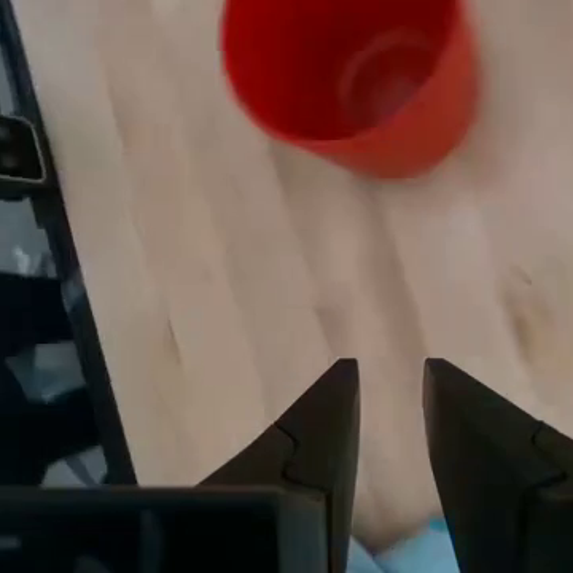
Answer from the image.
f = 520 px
The left/right displacement of the red cup relative to the tool tip is 1.0 centimeters left.
Depth-wise, along the approach, the red cup lies in front of the fingers by 18.1 centimeters.
